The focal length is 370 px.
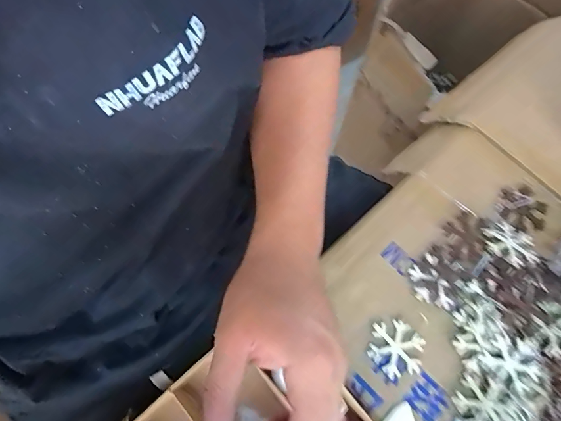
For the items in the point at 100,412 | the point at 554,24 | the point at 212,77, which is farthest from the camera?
the point at 554,24

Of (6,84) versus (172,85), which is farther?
(172,85)

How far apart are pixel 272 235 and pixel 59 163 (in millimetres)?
135

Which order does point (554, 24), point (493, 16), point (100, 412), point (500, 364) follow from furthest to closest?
point (493, 16) → point (554, 24) → point (100, 412) → point (500, 364)

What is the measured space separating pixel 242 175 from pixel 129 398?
267 mm

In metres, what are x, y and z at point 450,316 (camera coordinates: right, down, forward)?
(0.172, 0.107, 0.376)

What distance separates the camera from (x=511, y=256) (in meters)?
0.384

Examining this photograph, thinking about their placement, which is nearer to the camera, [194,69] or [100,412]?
[194,69]

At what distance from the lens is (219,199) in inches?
13.15

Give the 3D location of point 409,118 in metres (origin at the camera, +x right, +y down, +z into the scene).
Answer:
(0.274, -0.195, 0.788)

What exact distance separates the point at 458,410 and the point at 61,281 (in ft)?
1.175

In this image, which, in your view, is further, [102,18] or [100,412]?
[100,412]

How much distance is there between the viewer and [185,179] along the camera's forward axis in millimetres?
270

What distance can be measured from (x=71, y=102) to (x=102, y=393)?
331mm

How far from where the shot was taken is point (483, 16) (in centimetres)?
101.8

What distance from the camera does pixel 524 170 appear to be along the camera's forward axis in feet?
1.415

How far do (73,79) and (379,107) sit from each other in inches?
30.30

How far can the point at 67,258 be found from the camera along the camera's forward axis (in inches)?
9.90

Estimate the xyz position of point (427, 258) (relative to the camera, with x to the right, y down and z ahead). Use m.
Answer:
(0.158, 0.051, 0.399)

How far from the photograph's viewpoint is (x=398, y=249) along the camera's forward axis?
1.329 ft

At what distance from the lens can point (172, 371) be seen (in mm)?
399

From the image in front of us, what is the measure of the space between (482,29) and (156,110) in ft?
3.734

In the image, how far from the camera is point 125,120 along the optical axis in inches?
8.13
